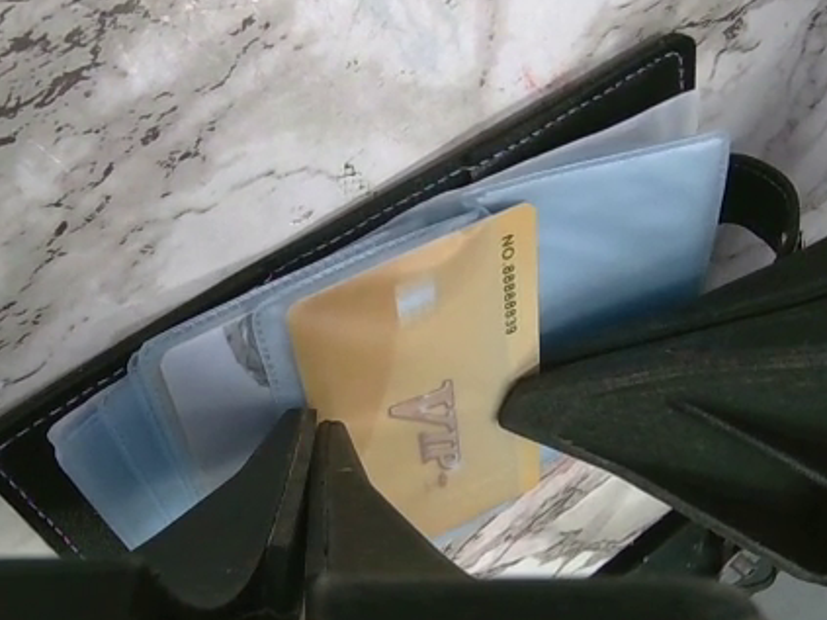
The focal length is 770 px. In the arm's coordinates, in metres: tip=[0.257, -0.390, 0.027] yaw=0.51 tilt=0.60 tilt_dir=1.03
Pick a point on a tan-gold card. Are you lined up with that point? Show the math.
Tan-gold card: at (411, 351)
Where the gripper would land if lowered vertically: (283, 408)
Gap right in the picture ≈ 0.026 m
Gap up in the picture ≈ 0.011 m
Picture right, in the arm's axes = (cos(yaw), sin(yaw)) = (cos(0.51), sin(0.51)) = (0.873, 0.488)
Picture up, in the arm's axes = (-sin(yaw), cos(yaw)) = (-0.488, 0.873)
Move = gap right × picture right + gap up × picture up = 0.026 × (0.873, 0.488) + 0.011 × (-0.488, 0.873) = (0.017, 0.022) m
New position = tip + move = (0.257, -0.390) + (0.017, 0.022) = (0.274, -0.368) m
Distance to move = √(0.017² + 0.022²) = 0.028 m
Lined up (within 0.02 m)? 0.028 ≥ 0.02, so no
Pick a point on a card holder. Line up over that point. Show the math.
Card holder: at (12, 454)
Where the gripper would land if lowered vertically: (283, 408)
Gap right in the picture ≈ -0.051 m
Gap up in the picture ≈ 0.010 m (measured parallel to the ground, though from here the point appears below the landing spot)
Picture right, in the arm's axes = (cos(yaw), sin(yaw)) = (cos(0.51), sin(0.51)) = (0.873, 0.488)
Picture up, in the arm's axes = (-sin(yaw), cos(yaw)) = (-0.488, 0.873)
Move = gap right × picture right + gap up × picture up = -0.051 × (0.873, 0.488) + 0.010 × (-0.488, 0.873) = (-0.049, -0.016) m
New position = tip + move = (0.257, -0.390) + (-0.049, -0.016) = (0.208, -0.406) m
Distance to move = √((-0.049)² + (-0.016)²) = 0.052 m
Lined up before moving (within 0.02 m)? 0.052 ≥ 0.02, so no
